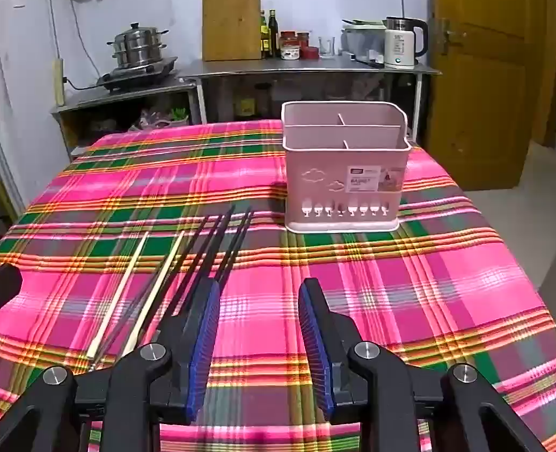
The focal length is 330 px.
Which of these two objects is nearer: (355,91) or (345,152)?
(345,152)

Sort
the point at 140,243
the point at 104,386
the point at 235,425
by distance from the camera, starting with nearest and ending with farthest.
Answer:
1. the point at 104,386
2. the point at 235,425
3. the point at 140,243

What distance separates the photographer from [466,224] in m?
0.400

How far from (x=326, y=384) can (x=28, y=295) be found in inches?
16.08

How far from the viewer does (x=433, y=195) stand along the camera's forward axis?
46.2 centimetres

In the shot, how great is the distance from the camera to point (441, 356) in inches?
10.08

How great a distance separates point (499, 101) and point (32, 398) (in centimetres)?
205.4

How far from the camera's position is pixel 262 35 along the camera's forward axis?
1.536 m

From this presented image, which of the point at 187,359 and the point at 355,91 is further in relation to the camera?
the point at 355,91

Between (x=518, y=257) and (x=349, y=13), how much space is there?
155.6cm

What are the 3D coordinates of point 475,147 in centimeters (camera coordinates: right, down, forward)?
(114.1, -43.0, 161.5)

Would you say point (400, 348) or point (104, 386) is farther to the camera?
point (400, 348)

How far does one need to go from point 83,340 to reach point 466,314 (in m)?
0.388

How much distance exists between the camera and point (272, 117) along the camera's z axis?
5.631 feet

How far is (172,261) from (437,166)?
1.537 ft

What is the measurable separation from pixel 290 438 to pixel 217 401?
66 mm

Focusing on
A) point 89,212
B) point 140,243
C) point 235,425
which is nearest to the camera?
point 235,425

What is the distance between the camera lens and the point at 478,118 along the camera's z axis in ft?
4.970

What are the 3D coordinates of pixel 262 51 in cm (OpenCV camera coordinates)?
(-7.1, -92.3, 157.7)

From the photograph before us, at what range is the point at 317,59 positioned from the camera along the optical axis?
1.533 metres

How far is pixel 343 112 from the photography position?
415 mm

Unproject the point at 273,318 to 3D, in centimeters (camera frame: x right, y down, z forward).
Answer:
(-0.3, 8.7, 30.6)

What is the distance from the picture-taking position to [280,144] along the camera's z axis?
2.080ft
